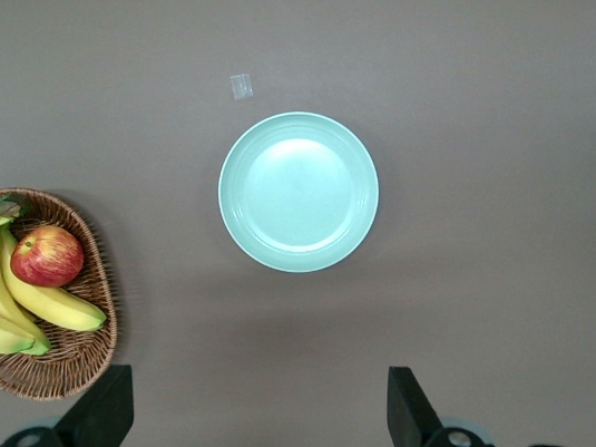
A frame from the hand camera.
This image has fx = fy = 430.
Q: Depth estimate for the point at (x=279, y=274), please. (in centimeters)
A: About 56.9 cm
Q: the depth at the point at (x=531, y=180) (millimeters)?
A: About 550 mm
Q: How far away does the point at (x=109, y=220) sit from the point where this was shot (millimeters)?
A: About 564 mm
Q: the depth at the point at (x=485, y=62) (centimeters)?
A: About 53.3 cm
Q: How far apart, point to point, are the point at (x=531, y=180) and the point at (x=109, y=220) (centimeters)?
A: About 54.8 cm
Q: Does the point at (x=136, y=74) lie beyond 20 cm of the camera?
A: Yep
